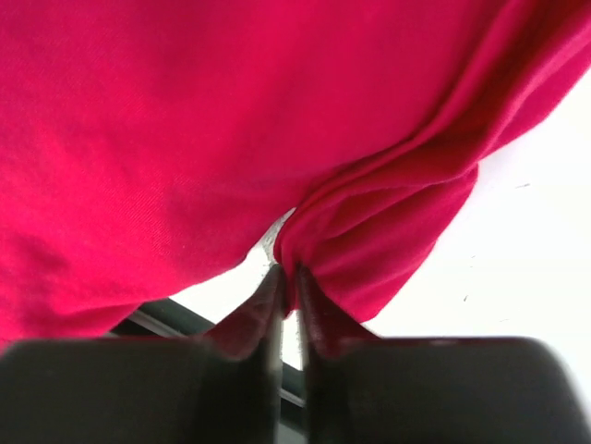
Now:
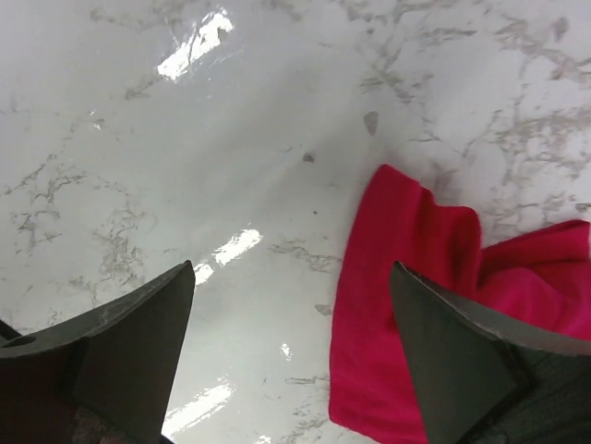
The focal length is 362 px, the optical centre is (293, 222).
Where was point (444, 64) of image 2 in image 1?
out of view
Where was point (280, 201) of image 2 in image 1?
out of view
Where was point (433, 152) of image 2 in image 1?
out of view
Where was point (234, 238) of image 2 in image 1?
out of view
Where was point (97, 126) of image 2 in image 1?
out of view
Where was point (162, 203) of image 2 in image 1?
out of view
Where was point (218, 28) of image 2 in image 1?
out of view
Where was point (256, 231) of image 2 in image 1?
out of view
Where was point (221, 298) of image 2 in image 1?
out of view
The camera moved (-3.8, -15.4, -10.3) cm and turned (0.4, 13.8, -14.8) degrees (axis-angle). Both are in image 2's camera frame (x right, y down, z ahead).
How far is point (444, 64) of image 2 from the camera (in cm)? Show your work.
In image 1: out of view, so can't triangulate
Estimated depth ~ 15.9 cm
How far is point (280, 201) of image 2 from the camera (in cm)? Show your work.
In image 1: out of view, so can't triangulate
Estimated depth ~ 17.8 cm
